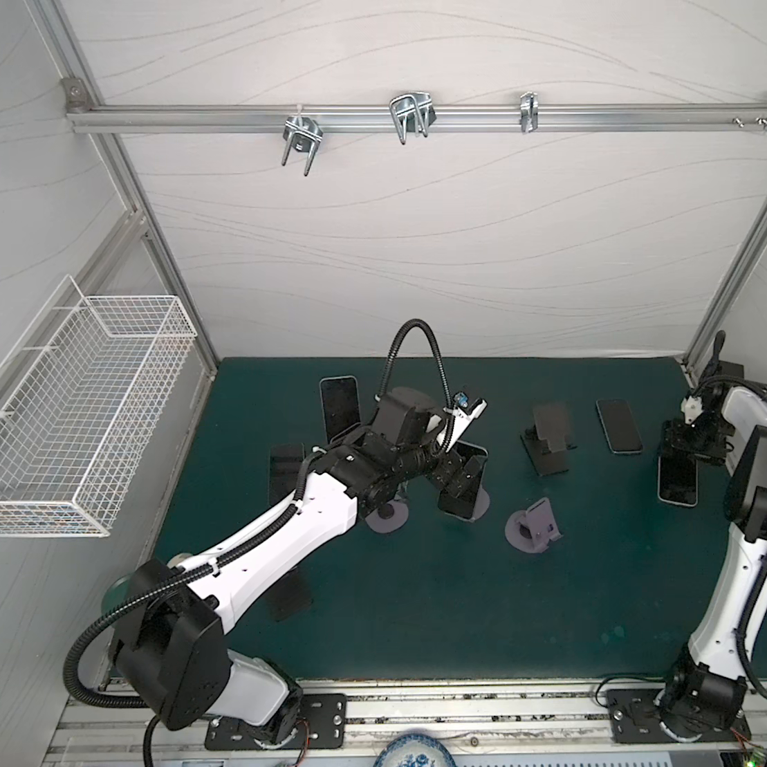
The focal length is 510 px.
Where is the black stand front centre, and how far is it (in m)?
(293, 593), 0.873 m
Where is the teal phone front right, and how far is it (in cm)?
(620, 423), 111.9 cm
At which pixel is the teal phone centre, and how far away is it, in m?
(453, 497), 0.732 m
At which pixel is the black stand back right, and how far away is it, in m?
(547, 447), 0.995 m
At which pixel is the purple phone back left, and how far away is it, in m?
(338, 393), 0.979 m
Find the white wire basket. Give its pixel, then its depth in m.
(52, 445), 0.693 m
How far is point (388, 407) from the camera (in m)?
0.604
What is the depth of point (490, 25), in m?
0.746
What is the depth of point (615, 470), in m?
1.057
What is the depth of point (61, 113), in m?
0.778
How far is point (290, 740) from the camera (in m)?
0.732
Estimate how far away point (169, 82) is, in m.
0.804
